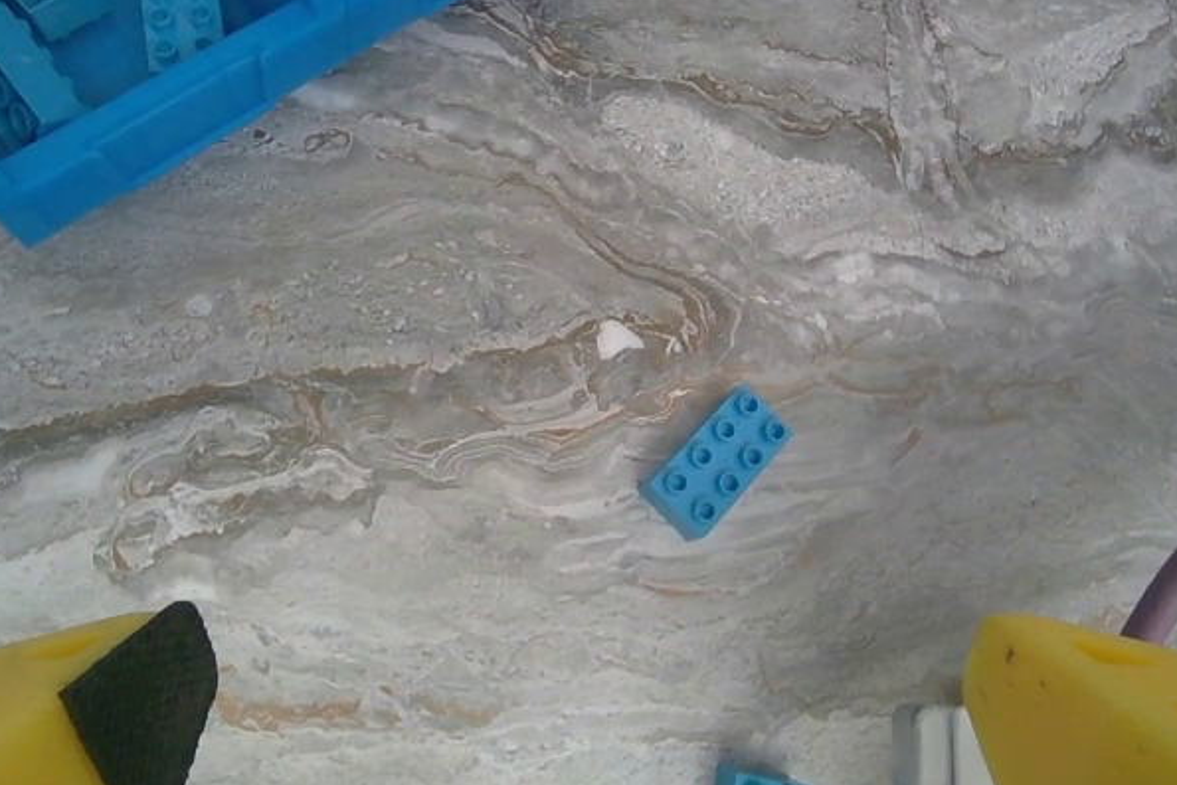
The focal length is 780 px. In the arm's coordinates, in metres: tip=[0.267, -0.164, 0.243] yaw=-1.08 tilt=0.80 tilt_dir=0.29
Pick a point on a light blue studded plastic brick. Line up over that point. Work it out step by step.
Light blue studded plastic brick: at (719, 459)
Where the gripper would land: (467, 642)
Offset right in the image ≈ 0.101 m
Offset up in the image ≈ 0.073 m
Image right, in the arm's axes = (cos(yaw), sin(yaw)) = (cos(-1.08), sin(-1.08)) = (0.471, -0.882)
Image up, in the arm's axes = (-sin(yaw), cos(yaw)) = (0.882, 0.471)
Move = offset right × image right + offset up × image up = 0.101 × (0.471, -0.882) + 0.073 × (0.882, 0.471) = (0.112, -0.055) m
New position = tip + move = (0.267, -0.164) + (0.112, -0.055) = (0.379, -0.219) m
Distance to move = √(0.112² + (-0.055)²) = 0.125 m
Lined up already (within 0.02 m)? 0.125 ≥ 0.02, so no
